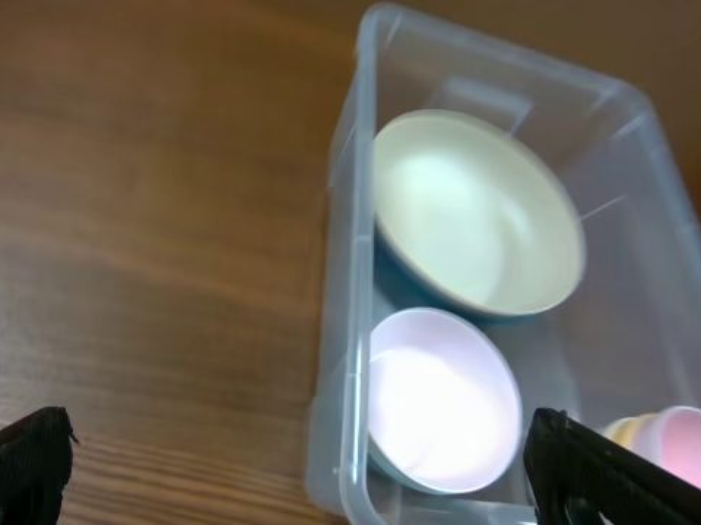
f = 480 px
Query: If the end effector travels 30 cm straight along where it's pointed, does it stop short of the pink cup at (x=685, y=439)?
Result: No
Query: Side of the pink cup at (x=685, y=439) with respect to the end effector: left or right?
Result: right
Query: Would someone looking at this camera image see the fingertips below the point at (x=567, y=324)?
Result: Yes
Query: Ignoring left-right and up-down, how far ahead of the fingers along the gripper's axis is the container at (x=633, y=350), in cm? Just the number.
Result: 24.6
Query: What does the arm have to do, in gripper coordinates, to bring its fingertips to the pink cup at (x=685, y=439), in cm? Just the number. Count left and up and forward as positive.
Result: [-22.5, -14.1, 13.1]
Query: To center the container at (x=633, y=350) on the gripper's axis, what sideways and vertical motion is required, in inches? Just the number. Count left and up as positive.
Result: [-10.7, -6.4]
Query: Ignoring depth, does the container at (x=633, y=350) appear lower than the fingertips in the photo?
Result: No
